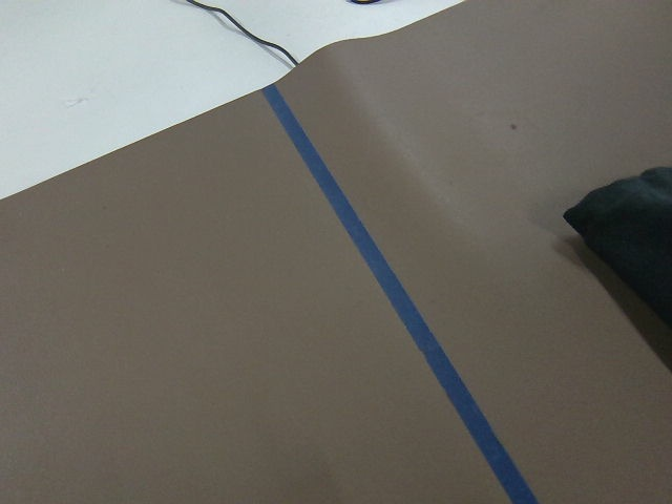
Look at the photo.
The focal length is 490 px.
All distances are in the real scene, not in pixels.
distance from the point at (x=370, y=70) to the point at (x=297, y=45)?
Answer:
0.209 m
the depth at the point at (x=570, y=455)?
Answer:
0.219 m
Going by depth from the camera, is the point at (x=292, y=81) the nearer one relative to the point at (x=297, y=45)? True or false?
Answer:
true
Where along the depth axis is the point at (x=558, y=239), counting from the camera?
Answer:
0.269 m
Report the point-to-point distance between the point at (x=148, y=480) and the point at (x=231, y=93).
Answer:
0.370 m
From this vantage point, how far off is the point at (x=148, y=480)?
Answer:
0.232 m
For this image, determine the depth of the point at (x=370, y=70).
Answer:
0.337 m
